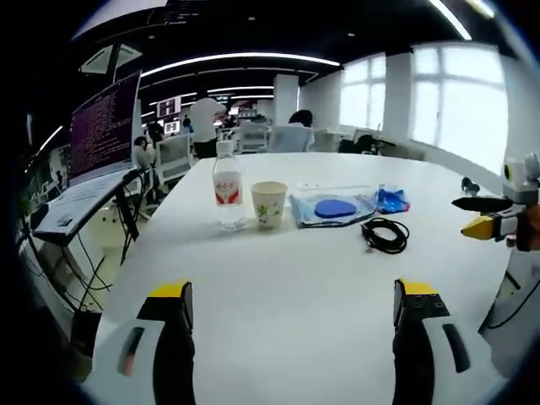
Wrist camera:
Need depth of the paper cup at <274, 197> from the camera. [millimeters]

342 mm

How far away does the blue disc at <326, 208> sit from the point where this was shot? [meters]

0.425 m

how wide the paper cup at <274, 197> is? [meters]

0.059 m

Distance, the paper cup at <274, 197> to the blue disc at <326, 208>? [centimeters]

14.7 cm

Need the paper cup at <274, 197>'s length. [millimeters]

99 mm

